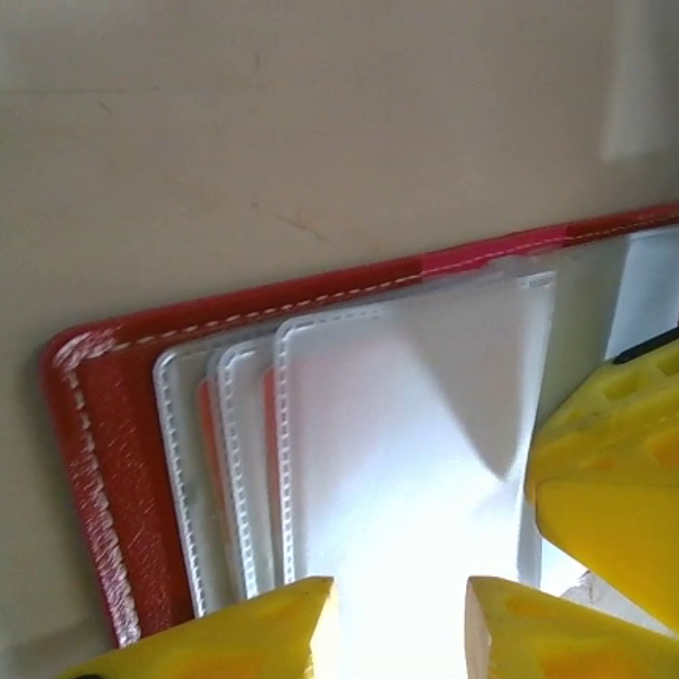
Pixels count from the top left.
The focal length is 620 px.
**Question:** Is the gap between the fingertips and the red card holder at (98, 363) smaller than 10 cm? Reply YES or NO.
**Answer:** YES

